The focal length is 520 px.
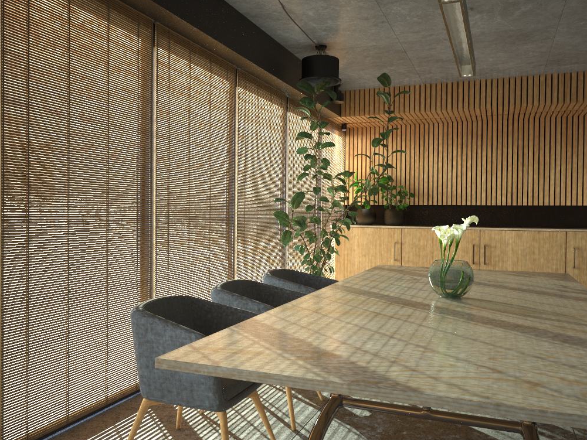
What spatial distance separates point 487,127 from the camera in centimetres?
897

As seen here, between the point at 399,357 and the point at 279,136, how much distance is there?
5121 millimetres

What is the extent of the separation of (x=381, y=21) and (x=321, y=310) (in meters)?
3.68

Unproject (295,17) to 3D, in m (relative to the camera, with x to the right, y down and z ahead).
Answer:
(0.02, -2.09, 5.37)

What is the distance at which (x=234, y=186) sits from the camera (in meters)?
5.74

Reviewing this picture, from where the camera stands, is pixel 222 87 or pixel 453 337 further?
pixel 222 87

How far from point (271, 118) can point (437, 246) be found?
3.68m

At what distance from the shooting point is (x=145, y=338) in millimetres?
2894

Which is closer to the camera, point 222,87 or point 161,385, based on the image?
point 161,385

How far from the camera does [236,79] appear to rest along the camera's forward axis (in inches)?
226

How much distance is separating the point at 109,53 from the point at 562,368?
3527mm

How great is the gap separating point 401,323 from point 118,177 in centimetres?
245

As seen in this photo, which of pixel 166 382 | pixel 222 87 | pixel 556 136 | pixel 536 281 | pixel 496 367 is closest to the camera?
pixel 496 367

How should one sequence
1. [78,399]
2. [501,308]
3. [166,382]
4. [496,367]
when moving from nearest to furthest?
1. [496,367]
2. [166,382]
3. [501,308]
4. [78,399]

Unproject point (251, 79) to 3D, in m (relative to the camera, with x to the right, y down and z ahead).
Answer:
(-0.49, -1.63, 6.03)

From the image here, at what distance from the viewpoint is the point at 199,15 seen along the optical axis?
453 cm

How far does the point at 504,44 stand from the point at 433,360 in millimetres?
5318

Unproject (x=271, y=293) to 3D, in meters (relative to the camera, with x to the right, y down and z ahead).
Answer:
(-0.18, 0.60, 4.22)

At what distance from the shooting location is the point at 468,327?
253 cm

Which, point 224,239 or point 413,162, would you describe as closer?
point 224,239

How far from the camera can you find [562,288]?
3914 millimetres

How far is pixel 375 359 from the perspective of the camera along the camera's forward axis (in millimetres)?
1964

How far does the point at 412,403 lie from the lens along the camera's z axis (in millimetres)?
1605
